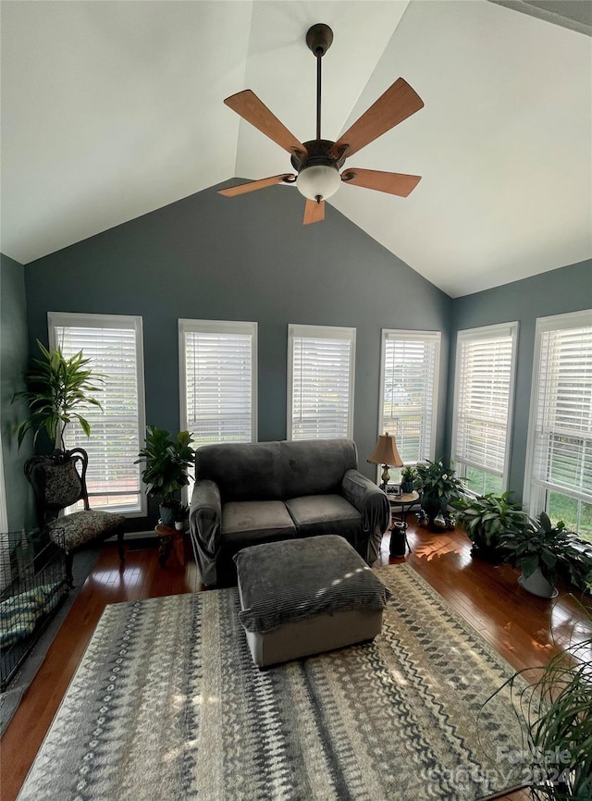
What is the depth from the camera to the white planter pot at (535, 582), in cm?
263.1
